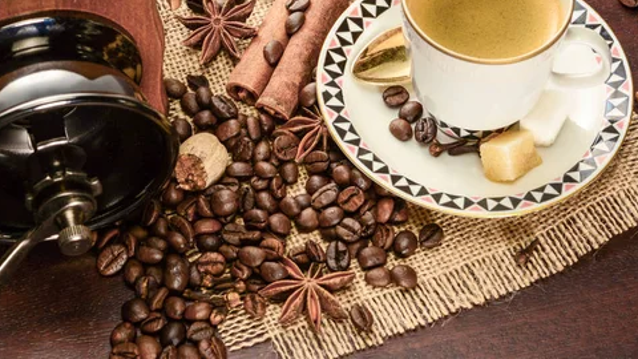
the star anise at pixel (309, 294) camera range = 0.576 metres.
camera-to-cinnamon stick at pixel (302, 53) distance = 0.623 metres.
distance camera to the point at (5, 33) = 0.532 metres.
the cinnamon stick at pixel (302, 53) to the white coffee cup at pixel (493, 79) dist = 0.105 metres.
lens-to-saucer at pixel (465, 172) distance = 0.580 metres.
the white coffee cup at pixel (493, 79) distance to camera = 0.542 metres.
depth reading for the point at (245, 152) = 0.608 metres.
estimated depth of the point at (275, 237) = 0.591 metres.
